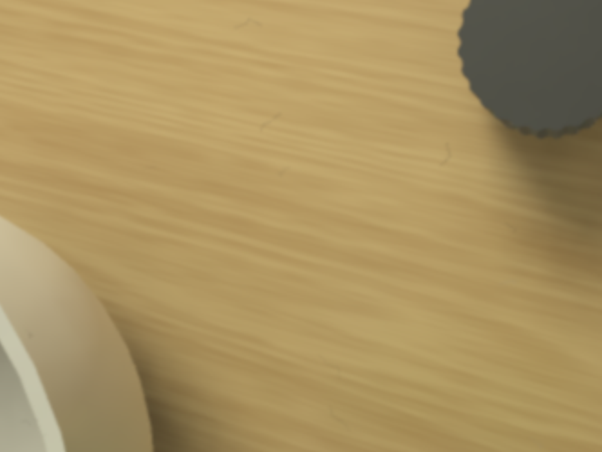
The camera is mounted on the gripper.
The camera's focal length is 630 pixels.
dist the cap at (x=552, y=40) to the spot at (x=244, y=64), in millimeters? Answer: ~64 millimeters
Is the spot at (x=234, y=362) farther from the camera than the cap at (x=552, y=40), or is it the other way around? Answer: the spot at (x=234, y=362)
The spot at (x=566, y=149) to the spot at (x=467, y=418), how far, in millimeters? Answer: ~54 millimeters
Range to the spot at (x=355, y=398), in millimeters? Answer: ~126 millimeters
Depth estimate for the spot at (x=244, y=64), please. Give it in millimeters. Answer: ~130 millimeters
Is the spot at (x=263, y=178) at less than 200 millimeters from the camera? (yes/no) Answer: yes
